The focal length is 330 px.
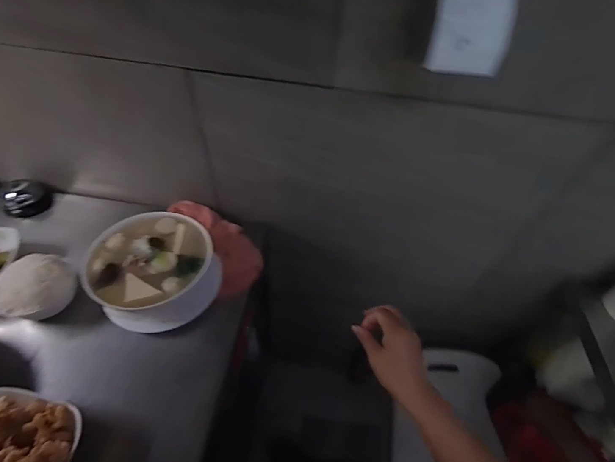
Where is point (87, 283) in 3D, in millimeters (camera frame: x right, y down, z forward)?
(-337, 81, 522)

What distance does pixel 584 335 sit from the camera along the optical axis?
2.090 ft

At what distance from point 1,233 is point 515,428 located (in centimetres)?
131.0

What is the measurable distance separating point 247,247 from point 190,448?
34.0 centimetres

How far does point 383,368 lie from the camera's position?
0.412m

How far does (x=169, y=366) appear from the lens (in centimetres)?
52.4

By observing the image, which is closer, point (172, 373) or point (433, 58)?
point (433, 58)

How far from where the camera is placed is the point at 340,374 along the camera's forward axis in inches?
51.67

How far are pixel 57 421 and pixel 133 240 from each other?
26.5cm

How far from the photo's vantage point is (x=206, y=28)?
432 mm

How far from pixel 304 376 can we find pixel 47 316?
37.84 inches

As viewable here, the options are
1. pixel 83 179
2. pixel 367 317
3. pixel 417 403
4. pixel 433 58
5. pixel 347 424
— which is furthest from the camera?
pixel 347 424

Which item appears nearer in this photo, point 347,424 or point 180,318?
point 180,318

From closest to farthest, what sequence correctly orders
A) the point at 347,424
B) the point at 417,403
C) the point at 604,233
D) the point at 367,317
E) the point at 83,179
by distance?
1. the point at 417,403
2. the point at 367,317
3. the point at 604,233
4. the point at 83,179
5. the point at 347,424

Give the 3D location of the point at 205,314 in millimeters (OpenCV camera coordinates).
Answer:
(-171, 141, 566)

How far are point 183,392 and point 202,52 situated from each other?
49.1 cm

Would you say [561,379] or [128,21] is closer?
[128,21]

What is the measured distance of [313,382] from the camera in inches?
51.28

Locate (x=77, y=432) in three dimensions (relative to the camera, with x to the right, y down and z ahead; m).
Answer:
(-0.289, 0.254, 0.425)

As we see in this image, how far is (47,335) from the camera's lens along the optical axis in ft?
1.818

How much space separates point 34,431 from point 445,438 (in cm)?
49.6

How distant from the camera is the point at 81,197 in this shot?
0.786m

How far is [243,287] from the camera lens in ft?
1.959
